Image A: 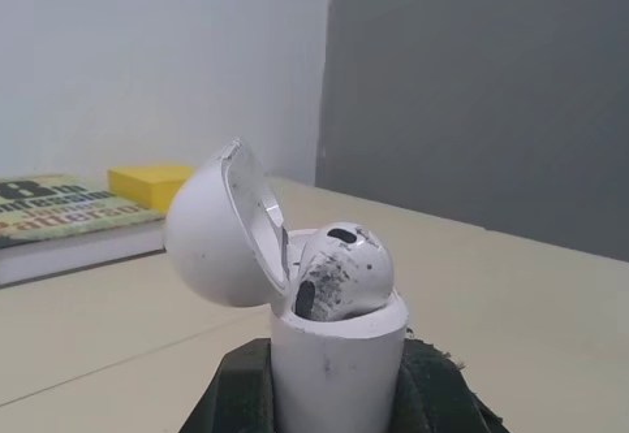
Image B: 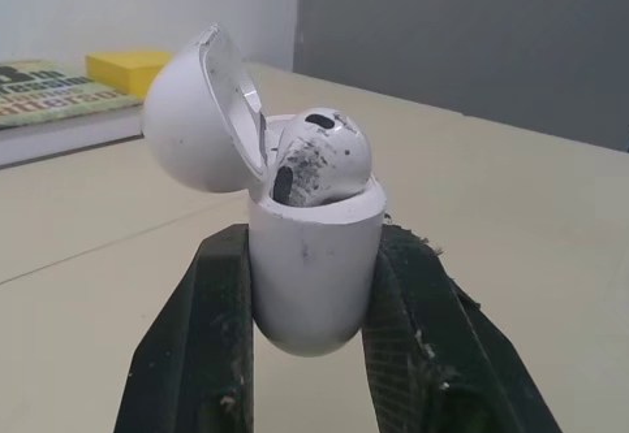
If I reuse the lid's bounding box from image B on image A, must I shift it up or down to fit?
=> down
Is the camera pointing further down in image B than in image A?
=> yes
